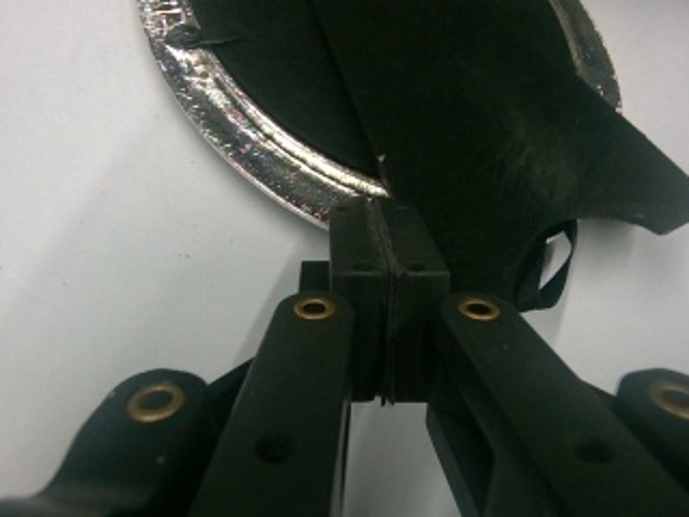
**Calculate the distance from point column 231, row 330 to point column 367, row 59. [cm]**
7.6 centimeters

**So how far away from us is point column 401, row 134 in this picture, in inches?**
4.3 inches

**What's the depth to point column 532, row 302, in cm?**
10.4 centimeters

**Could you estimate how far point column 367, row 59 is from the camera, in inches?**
4.7 inches

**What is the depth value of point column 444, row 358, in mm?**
71 millimeters

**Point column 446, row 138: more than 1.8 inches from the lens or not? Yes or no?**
Yes

